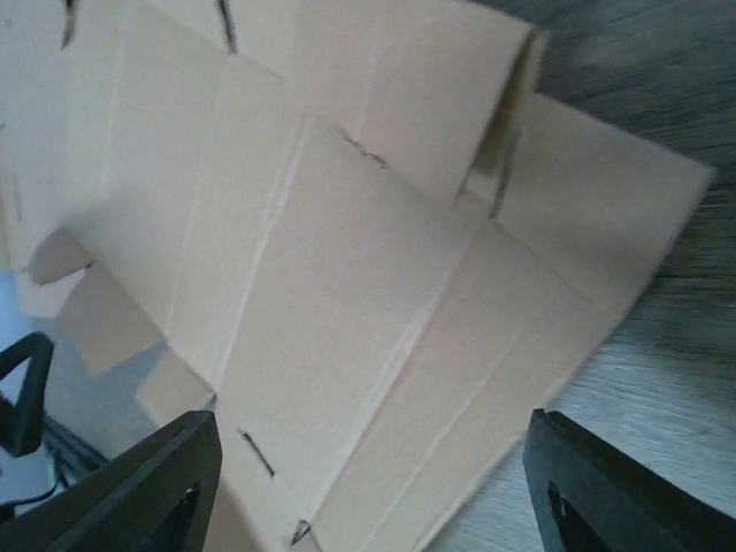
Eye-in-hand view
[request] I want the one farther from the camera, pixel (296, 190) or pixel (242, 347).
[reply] pixel (242, 347)
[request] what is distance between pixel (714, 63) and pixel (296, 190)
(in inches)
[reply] 5.8 inches
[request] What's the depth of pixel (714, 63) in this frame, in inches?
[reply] 3.8 inches
